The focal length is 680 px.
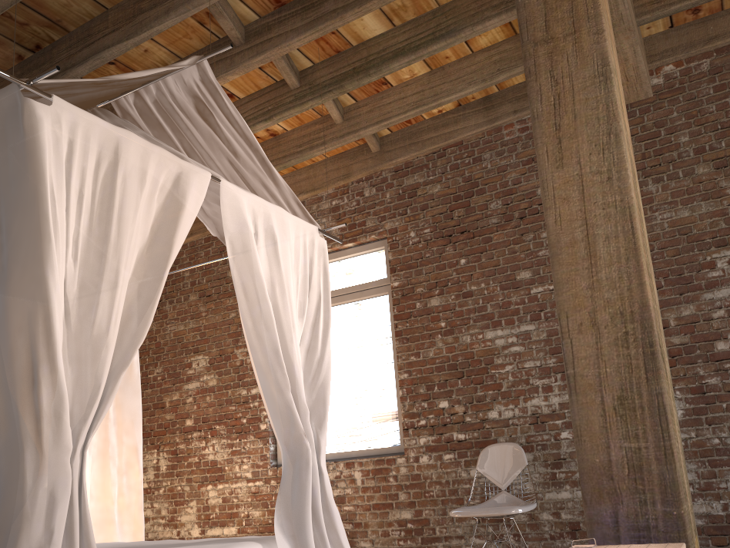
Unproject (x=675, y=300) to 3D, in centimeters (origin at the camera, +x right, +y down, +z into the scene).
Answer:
(206, 18, 444)

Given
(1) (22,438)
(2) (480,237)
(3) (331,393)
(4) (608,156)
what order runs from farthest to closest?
(3) (331,393) → (2) (480,237) → (4) (608,156) → (1) (22,438)

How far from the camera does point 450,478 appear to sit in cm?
493

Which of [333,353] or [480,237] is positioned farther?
[333,353]

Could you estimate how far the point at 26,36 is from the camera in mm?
4257

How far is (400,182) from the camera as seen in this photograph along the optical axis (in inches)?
225

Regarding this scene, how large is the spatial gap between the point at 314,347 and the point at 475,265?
6.86 feet

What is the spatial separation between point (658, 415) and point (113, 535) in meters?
3.55

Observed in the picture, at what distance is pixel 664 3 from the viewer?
4.28 m

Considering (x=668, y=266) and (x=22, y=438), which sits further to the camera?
(x=668, y=266)

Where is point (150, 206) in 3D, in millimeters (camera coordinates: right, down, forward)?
(-839, -262, 2716)

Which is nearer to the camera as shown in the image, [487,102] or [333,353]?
[487,102]

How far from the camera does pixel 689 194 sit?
4.56 m

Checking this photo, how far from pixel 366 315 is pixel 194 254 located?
203 centimetres

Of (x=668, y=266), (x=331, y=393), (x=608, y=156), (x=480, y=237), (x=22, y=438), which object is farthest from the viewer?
(x=331, y=393)

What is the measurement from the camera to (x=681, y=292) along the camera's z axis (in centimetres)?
444

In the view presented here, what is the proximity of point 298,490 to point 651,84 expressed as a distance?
12.2 ft

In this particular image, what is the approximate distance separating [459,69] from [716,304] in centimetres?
237

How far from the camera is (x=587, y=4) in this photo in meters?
2.37

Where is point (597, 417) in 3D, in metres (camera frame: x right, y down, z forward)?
(0.72, 0.44, 2.04)

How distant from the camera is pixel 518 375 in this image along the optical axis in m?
4.85

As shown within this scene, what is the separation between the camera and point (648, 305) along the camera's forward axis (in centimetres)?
205

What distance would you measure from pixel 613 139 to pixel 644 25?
10.1 ft
